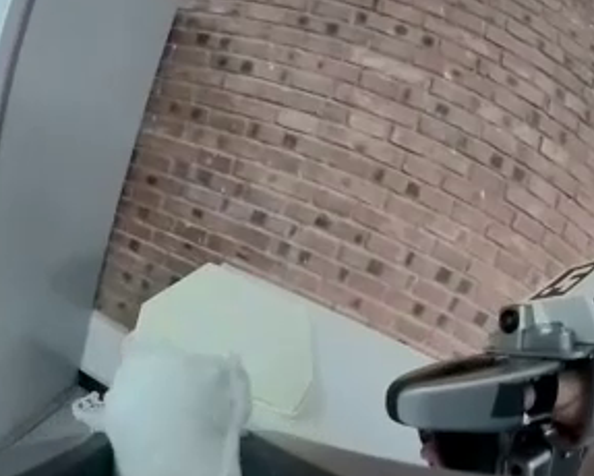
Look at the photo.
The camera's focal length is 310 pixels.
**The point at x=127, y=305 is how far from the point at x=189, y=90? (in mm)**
About 766 mm, straight-line.

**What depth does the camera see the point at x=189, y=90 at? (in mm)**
The depth is 896 mm.

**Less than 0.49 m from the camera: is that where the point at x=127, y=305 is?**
Nope

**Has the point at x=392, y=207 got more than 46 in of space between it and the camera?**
Nope

